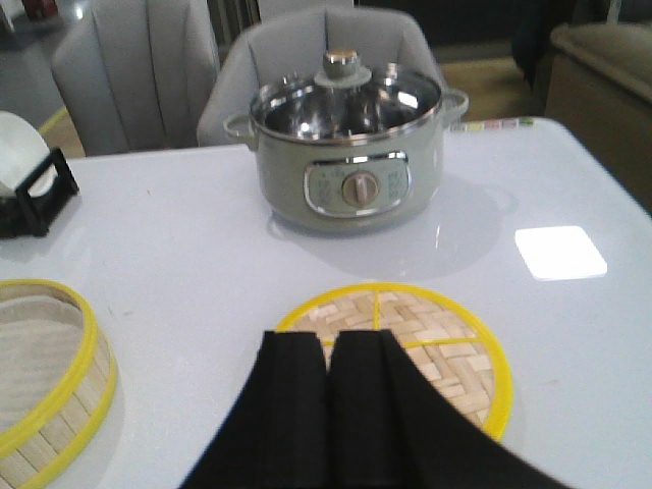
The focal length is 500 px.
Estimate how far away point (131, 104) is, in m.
1.49
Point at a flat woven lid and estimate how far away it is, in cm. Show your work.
Position in the image: (449, 350)
Opposite edges: (316, 296), (511, 387)
Apparent span = √((511 − 316)² + (387 − 296)²) = 215 px
Physical span ≈ 20.0 cm
Distance = focal length × physical span / apparent span = 500 × 20.0 / 215 = 46.5 cm
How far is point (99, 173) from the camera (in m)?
0.82
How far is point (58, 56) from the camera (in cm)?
136.1
